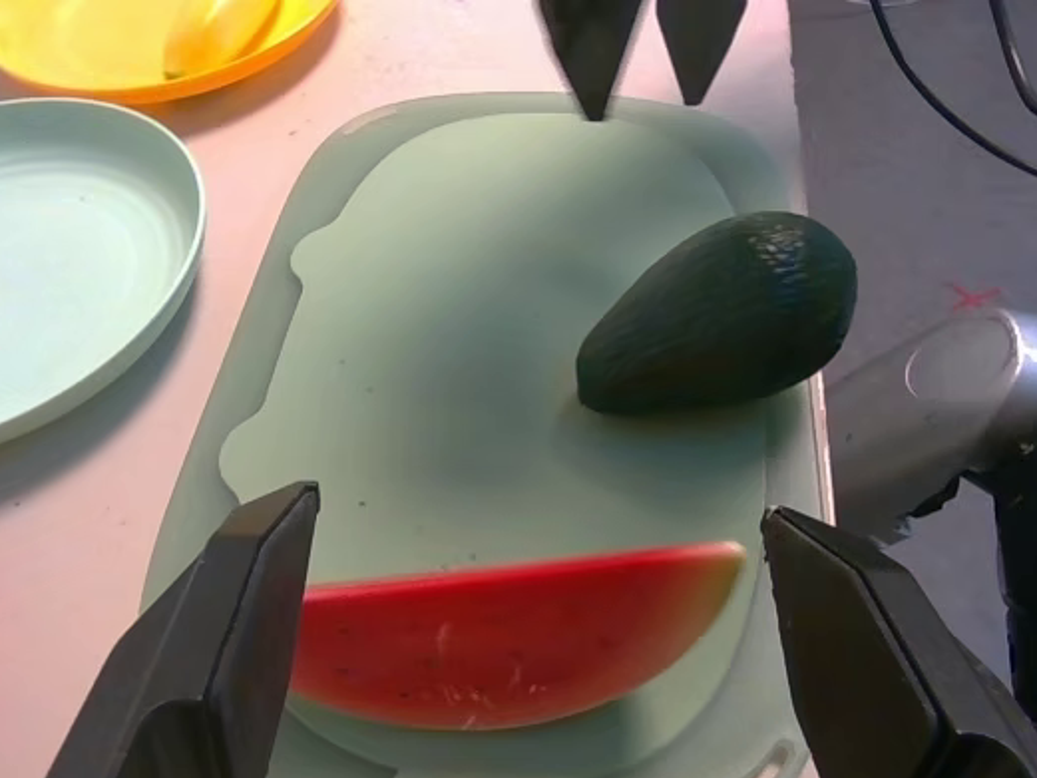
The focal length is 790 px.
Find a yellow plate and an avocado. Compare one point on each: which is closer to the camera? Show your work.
Yellow plate: pixel (84, 48), depth ≈ 40.6 cm
Avocado: pixel (739, 313), depth ≈ 24.5 cm
Compare the depths: 24.5 < 40.6
Closer: avocado
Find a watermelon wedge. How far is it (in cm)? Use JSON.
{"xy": [500, 647], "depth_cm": 16.8}
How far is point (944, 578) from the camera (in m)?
0.98
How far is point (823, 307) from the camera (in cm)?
24.4
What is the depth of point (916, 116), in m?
1.44
